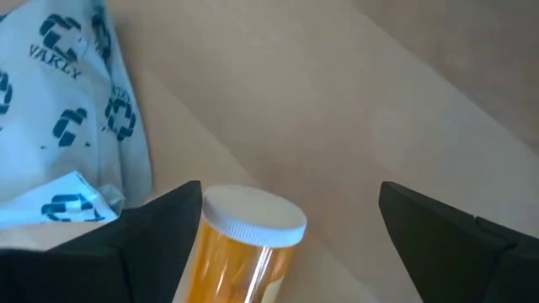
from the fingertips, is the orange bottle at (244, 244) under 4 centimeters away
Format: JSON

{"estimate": true}

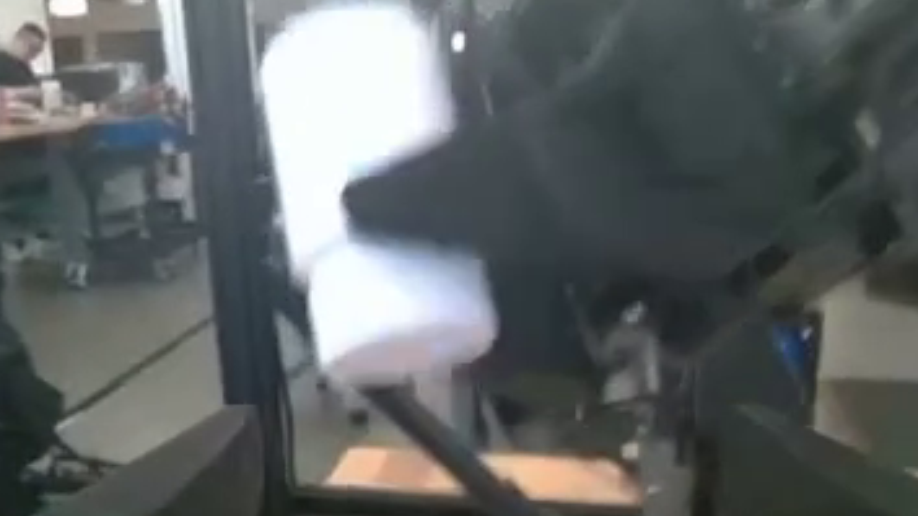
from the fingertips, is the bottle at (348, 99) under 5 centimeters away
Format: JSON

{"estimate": false}

